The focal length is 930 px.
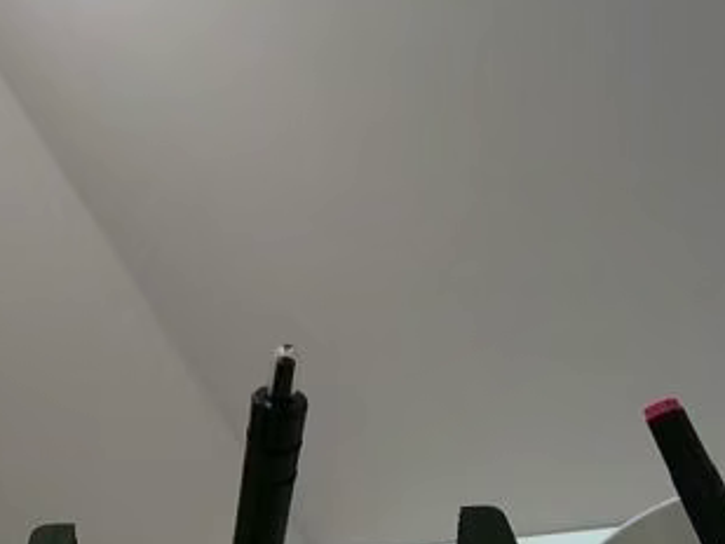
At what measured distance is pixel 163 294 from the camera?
1.02 metres

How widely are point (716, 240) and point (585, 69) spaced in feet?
0.39

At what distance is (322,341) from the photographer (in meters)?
0.84

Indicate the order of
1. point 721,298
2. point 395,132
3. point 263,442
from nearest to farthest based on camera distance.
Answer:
point 263,442
point 721,298
point 395,132

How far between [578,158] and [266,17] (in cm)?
26.0

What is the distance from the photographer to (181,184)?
87.8 cm

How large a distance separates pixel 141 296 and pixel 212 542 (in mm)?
280

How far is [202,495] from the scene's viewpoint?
99.7 centimetres

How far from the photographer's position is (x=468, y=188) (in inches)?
25.26

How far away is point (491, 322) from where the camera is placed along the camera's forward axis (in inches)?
27.10

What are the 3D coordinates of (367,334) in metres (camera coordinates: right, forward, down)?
(0.002, 0.795, 0.053)

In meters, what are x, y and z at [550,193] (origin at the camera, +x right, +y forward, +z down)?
(0.116, 0.599, -0.049)

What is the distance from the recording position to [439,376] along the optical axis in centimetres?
75.6

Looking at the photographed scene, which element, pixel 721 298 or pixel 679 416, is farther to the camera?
pixel 721 298

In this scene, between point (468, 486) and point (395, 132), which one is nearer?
point (395, 132)

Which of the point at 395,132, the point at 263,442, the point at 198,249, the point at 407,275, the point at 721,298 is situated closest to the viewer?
the point at 263,442

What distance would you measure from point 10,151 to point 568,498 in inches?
25.31

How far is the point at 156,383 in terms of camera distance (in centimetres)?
99.1

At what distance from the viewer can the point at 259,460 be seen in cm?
19.5

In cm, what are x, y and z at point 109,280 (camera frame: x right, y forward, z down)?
(-27.5, 98.1, 0.9)

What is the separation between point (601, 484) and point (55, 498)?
0.52 m

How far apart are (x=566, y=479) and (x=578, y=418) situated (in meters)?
0.07

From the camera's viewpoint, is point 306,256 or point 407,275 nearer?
point 407,275
